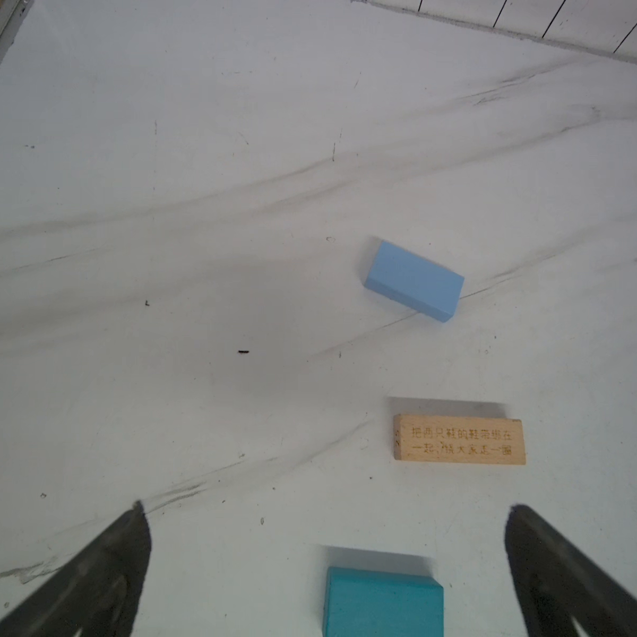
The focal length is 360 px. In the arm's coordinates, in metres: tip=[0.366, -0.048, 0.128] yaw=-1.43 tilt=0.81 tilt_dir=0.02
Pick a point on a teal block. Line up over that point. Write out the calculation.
Teal block: at (384, 601)
Spot straight below the gripper: (286, 482)
Error right in the picture ≈ 0.050 m
Error up in the picture ≈ -0.052 m
Picture right, in the arm's axes = (cos(yaw), sin(yaw)) = (cos(-1.43), sin(-1.43)) = (0.140, -0.990)
Picture up, in the arm's axes = (-sin(yaw), cos(yaw)) = (0.990, 0.140)
Move = error right · picture right + error up · picture up = 0.050 · (0.140, -0.990) + (-0.052) · (0.990, 0.140) = (-0.044, -0.057) m
Goal = tip + move = (0.366, -0.048) + (-0.044, -0.057) = (0.322, -0.105) m
Distance to move = √((-0.044)² + (-0.057)²) = 0.072 m
Lined up before moving (within 0.02 m)? 0.072 ≥ 0.02, so no
